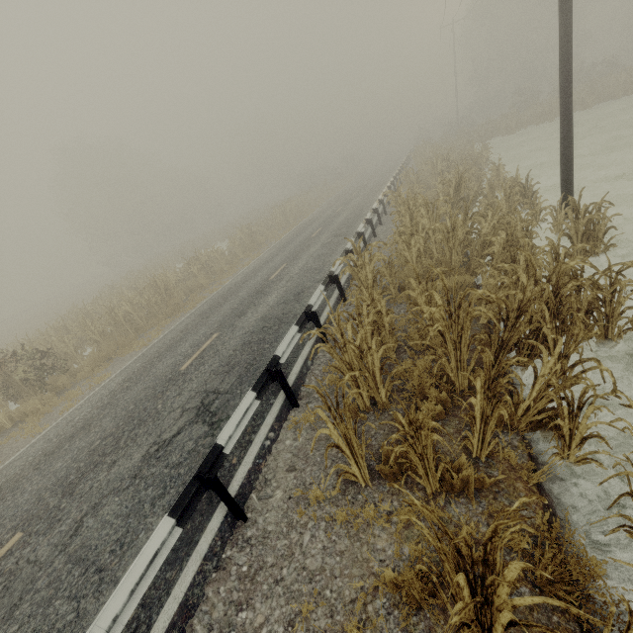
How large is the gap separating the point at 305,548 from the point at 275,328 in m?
5.66

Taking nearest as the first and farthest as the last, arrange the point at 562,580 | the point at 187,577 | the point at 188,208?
1. the point at 562,580
2. the point at 187,577
3. the point at 188,208

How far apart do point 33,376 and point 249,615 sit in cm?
1262

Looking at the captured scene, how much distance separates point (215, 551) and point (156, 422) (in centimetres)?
349

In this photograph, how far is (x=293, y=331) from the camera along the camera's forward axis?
6.56 m

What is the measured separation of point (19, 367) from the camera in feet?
36.3

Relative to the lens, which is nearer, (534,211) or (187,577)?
(187,577)

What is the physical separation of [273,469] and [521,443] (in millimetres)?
3348

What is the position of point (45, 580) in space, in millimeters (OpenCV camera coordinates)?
(-3556, 3465, 4160)

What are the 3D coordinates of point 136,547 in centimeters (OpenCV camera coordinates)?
(-235, 303, 415)

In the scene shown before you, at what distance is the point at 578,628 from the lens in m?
2.50

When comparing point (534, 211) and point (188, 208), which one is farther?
point (188, 208)

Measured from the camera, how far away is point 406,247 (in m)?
7.98

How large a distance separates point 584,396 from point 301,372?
4.52 meters

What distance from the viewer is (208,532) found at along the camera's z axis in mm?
4023

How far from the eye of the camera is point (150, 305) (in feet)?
49.4

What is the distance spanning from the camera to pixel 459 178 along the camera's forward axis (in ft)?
35.8

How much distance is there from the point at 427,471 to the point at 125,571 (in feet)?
12.8

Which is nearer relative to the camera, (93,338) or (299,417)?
(299,417)

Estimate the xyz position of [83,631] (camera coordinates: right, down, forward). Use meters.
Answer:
(-2.54, 3.44, 3.46)

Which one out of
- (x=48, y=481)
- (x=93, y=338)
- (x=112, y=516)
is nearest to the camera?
(x=112, y=516)
